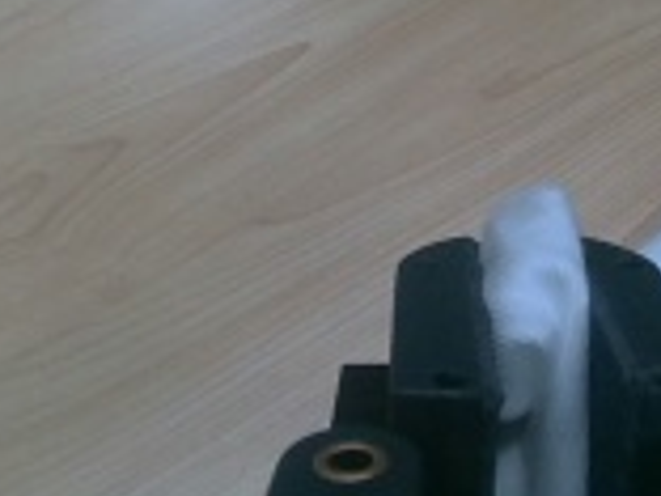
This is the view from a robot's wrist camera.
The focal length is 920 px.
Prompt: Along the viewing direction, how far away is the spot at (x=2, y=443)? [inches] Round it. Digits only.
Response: 9

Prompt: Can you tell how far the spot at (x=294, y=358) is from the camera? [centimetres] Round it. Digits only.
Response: 26

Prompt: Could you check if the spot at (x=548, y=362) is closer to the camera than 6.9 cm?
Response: no

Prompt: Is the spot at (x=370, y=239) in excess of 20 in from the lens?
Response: no

